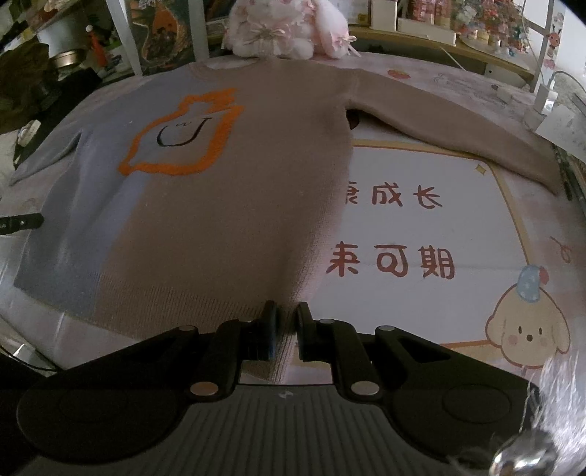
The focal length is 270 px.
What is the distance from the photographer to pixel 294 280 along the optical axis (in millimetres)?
156

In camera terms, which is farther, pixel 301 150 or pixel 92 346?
pixel 301 150

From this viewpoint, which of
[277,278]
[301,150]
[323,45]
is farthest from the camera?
[323,45]

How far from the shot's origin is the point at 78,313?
0.574ft

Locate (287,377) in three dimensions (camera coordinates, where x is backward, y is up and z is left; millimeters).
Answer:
(-132, -70, -2)

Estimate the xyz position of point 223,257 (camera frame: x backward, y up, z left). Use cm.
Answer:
(-18.3, -0.9, 4.0)

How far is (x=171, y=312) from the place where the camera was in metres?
0.155

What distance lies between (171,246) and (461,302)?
0.210 metres

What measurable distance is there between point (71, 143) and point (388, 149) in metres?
0.464

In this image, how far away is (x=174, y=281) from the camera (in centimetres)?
16.7

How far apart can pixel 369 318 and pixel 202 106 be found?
31.0cm

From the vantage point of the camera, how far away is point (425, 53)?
0.395m

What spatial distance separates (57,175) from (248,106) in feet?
1.040

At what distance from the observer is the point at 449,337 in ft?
0.474

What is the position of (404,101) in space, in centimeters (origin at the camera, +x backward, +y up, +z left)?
(-27.5, 17.2, -14.7)

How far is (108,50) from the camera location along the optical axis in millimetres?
484

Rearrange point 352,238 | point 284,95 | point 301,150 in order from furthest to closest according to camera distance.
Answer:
point 284,95, point 301,150, point 352,238

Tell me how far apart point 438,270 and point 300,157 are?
146mm

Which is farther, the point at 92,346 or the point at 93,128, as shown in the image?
the point at 93,128

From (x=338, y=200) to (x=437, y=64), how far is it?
0.432 metres

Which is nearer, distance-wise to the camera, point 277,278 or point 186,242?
point 277,278

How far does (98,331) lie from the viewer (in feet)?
0.551

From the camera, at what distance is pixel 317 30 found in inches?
13.35
